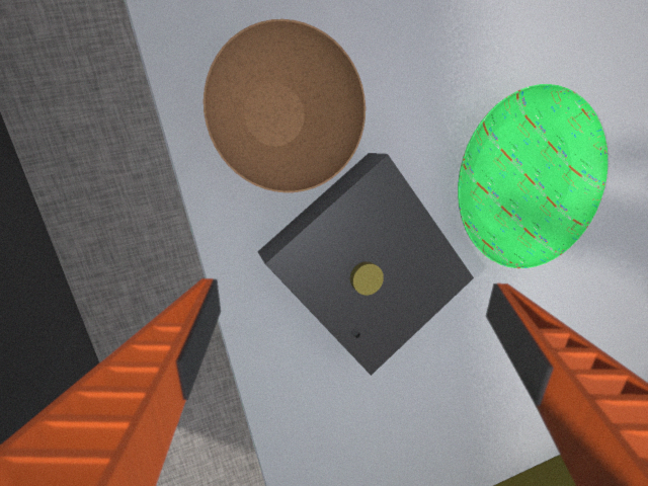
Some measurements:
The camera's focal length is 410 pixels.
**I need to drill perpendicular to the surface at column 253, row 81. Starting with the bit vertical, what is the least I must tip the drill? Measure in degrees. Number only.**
45

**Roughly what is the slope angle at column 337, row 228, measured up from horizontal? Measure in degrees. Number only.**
0

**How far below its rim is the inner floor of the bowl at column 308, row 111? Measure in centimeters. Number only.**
7

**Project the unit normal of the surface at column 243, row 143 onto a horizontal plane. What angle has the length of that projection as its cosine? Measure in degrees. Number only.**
41

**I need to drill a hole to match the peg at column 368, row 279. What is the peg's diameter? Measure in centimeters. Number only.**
3

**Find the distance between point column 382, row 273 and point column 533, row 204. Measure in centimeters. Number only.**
25

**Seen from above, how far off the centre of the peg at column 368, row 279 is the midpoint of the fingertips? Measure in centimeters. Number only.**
15

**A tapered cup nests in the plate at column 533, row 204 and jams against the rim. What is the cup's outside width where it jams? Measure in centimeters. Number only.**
22

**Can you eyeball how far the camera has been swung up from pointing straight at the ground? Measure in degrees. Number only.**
22

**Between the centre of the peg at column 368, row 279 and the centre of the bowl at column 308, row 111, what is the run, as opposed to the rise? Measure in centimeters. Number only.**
18

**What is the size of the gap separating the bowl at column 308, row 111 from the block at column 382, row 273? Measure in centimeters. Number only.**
3

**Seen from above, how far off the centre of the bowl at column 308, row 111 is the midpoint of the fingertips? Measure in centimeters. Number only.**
8

